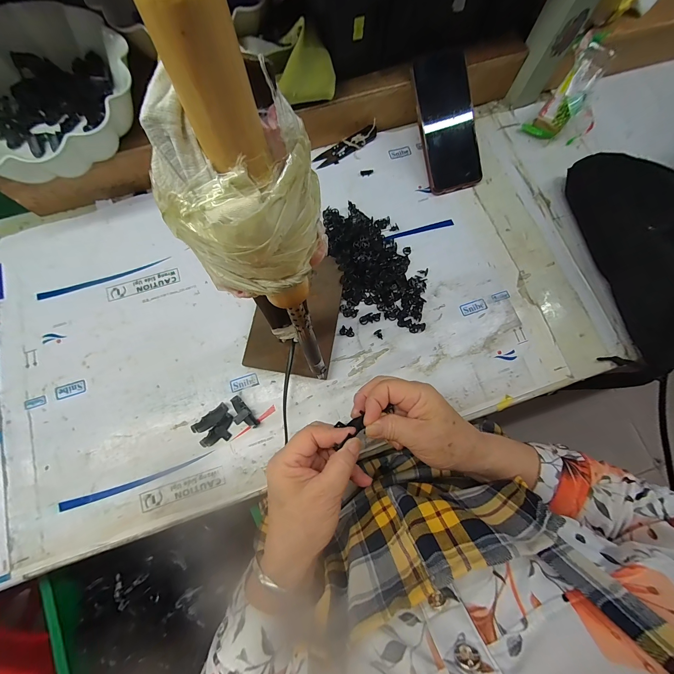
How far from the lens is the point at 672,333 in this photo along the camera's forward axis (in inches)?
14.02

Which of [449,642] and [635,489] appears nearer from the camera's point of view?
[449,642]

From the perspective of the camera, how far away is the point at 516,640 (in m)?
0.157

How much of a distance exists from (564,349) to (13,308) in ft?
2.268

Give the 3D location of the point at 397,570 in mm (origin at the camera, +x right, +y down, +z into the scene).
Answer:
(44, 169, 215)

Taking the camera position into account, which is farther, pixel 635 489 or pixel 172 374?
pixel 172 374

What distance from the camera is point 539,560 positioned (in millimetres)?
185

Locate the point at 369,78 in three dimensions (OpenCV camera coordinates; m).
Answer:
(0.044, -0.352, 0.402)

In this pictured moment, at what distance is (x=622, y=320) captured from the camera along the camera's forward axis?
0.372 meters

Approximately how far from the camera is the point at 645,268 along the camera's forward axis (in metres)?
0.348

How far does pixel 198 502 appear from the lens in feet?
1.056

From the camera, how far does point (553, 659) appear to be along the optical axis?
146mm

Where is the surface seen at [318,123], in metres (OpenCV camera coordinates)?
(-0.026, -0.293, 0.406)

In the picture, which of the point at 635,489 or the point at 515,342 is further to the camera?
the point at 515,342

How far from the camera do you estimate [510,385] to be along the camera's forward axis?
0.353m

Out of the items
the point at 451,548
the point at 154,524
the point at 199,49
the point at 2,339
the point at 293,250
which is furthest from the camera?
the point at 2,339

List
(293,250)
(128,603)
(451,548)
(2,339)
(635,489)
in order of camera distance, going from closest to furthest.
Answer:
(293,250) < (451,548) < (635,489) < (2,339) < (128,603)

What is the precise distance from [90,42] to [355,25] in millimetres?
318

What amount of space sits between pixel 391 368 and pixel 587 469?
0.201 m

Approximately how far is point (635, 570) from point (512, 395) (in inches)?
7.78

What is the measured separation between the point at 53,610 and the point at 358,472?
2.080 ft

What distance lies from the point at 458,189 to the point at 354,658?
0.501 meters

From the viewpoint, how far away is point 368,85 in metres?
0.396
